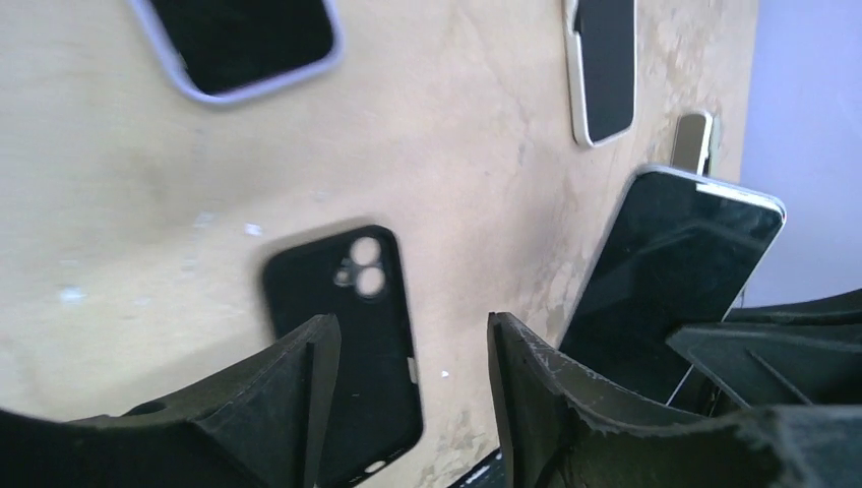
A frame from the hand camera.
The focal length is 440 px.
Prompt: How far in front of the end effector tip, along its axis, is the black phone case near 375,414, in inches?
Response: Roughly 0.9 in.

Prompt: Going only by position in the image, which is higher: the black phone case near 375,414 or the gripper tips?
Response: In the image, the gripper tips appear higher than the black phone case near 375,414.

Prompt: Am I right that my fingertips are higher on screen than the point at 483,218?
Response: No.

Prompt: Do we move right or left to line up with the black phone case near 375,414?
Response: Left, no doubt.

